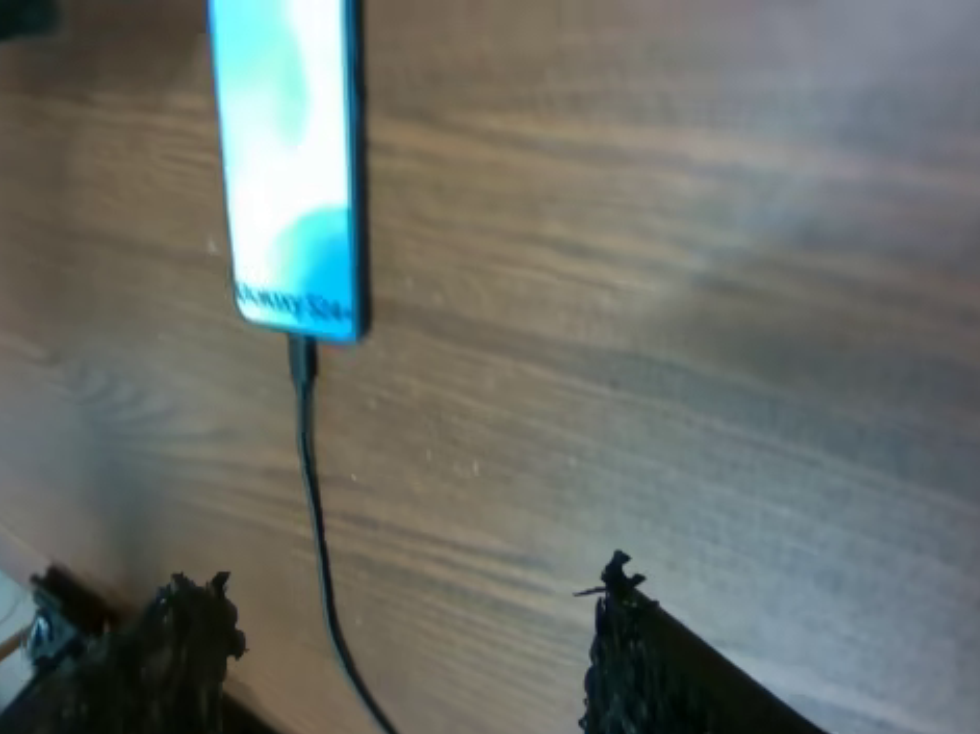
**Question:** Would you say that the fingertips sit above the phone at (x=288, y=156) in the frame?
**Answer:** No.

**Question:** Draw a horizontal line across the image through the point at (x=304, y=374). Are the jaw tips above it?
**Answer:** No.

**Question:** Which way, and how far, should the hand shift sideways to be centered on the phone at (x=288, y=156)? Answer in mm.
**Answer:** Left by 54 mm.

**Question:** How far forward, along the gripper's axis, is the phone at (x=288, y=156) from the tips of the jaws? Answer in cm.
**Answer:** 21.3 cm.

